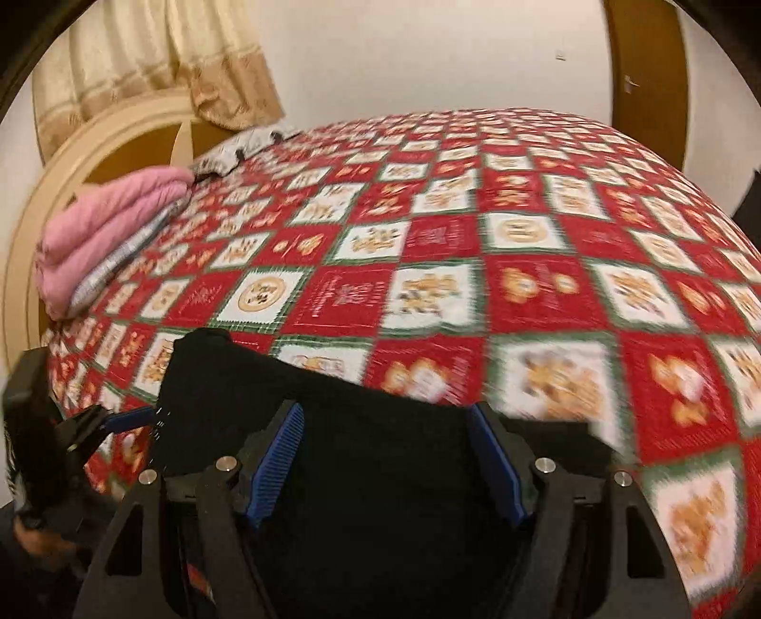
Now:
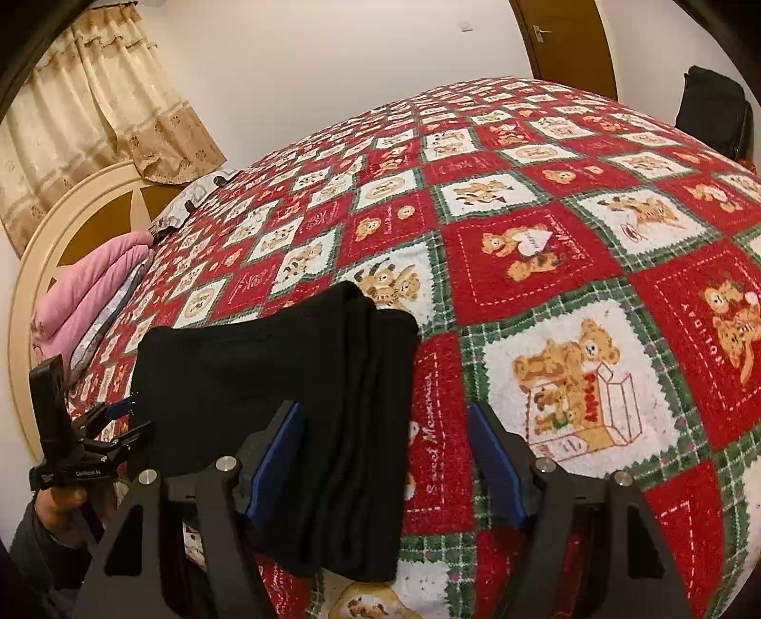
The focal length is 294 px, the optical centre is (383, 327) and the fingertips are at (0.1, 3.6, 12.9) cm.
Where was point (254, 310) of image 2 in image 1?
[359, 344]
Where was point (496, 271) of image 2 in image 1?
[667, 410]
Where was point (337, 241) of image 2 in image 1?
[479, 286]
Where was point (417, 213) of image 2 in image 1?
[582, 293]
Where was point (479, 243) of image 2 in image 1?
[652, 368]
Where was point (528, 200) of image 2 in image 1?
[681, 325]
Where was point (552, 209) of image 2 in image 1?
[701, 347]
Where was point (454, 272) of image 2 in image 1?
[635, 399]
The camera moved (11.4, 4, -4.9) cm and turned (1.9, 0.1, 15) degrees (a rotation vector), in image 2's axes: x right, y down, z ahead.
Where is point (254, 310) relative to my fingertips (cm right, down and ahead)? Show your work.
Match in image 1: (359, 344)
Lens distortion: too large to triangulate
Depth by eye ≈ 27.0 cm
Right of the camera ≈ -12.8 cm
Down from the camera ≈ -1.6 cm
From the fingertips = (right, down, depth) - fingertips = (-12.8, -1.6, 27.0) - (0.1, 3.6, 12.9) = (-12.9, -5.2, 14.1) cm
Between the fingers? no
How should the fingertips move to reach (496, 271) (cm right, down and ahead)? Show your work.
Match in image 1: (667, 410)
Lens distortion: too large to triangulate
Depth by eye ≈ 15.3 cm
Right of the camera ≈ 6.3 cm
Down from the camera ≈ -3.1 cm
From the fingertips = (right, down, depth) - fingertips = (6.3, -3.1, 15.3) - (0.1, 3.6, 12.9) = (6.2, -6.7, 2.4) cm
Between the fingers? no
